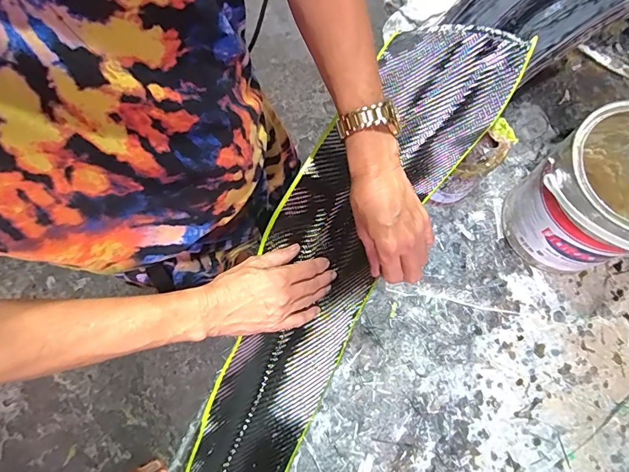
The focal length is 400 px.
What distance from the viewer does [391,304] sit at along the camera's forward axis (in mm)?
603

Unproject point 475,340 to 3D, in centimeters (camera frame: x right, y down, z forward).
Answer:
(24.3, 15.7, 58.4)

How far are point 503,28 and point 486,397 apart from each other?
49.5 cm

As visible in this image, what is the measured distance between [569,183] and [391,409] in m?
0.375

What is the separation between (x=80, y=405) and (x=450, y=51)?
59.22 inches

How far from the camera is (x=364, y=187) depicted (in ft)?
1.298

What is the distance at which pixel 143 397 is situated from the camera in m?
1.351

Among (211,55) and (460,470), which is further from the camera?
(460,470)

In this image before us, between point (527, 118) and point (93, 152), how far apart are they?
0.660 metres

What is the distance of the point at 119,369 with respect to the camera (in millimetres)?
1379

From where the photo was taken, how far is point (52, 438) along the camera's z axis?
4.478 ft

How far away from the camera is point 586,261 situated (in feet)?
1.656

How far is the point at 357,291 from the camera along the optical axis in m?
0.504

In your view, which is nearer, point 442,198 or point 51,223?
point 51,223

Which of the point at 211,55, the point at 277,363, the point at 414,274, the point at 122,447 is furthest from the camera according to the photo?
the point at 122,447

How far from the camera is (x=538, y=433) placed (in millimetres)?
542

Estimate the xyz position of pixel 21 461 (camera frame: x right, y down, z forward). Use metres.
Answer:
(-0.941, 0.735, 1.369)

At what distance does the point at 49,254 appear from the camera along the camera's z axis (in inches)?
13.13

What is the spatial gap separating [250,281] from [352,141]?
0.183 metres

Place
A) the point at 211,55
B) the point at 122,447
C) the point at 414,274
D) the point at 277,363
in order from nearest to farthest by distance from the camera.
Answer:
the point at 211,55, the point at 414,274, the point at 277,363, the point at 122,447

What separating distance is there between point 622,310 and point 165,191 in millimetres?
648

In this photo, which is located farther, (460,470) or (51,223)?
(460,470)

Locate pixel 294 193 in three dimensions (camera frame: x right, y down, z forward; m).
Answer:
(-0.022, -0.051, 0.497)
